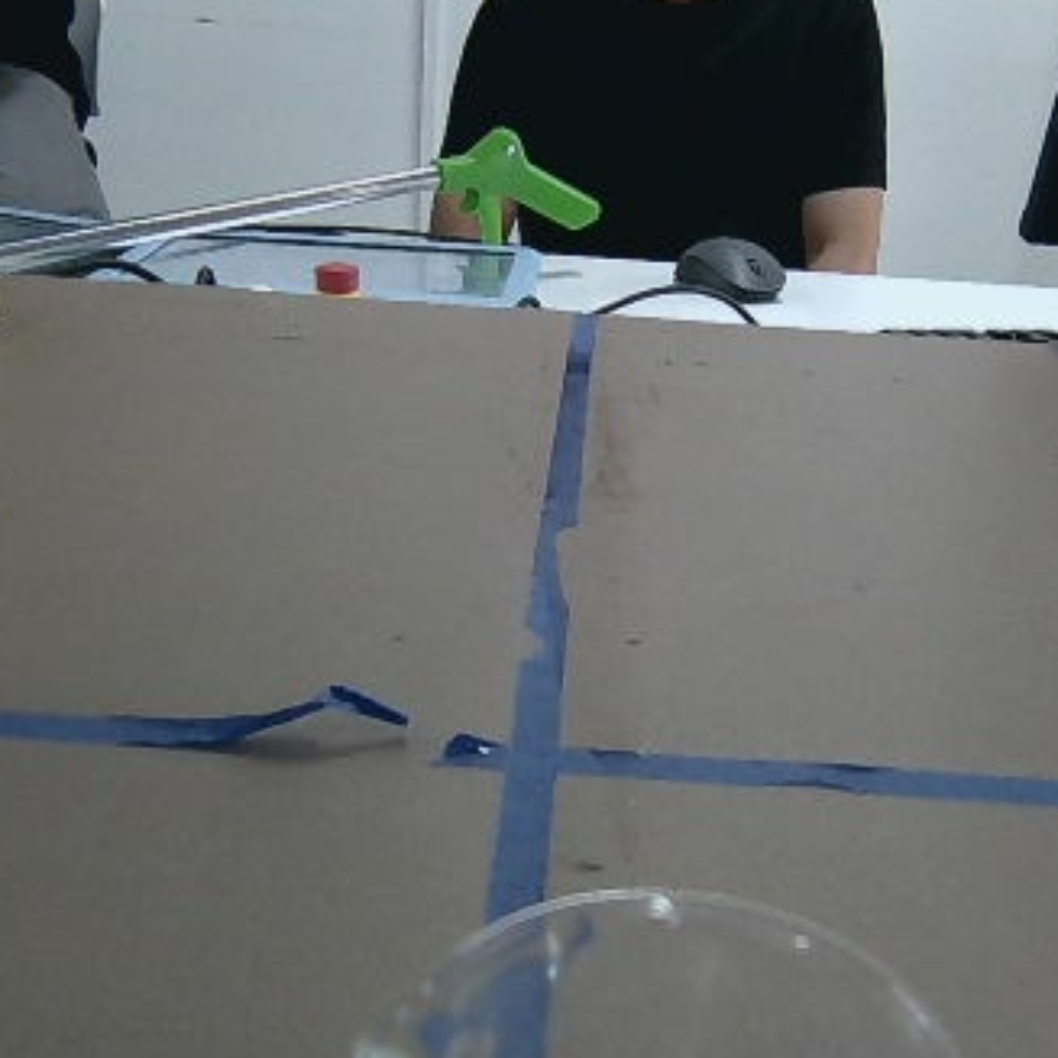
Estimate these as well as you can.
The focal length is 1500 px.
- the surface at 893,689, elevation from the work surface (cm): 0
